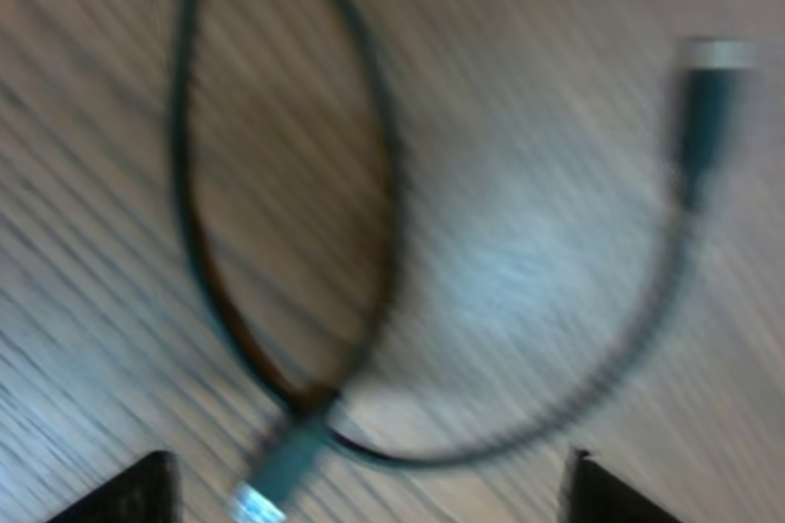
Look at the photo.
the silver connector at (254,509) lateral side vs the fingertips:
Left.
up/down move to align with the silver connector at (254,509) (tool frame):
0.06 m down.
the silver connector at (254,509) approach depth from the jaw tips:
0.05 m.
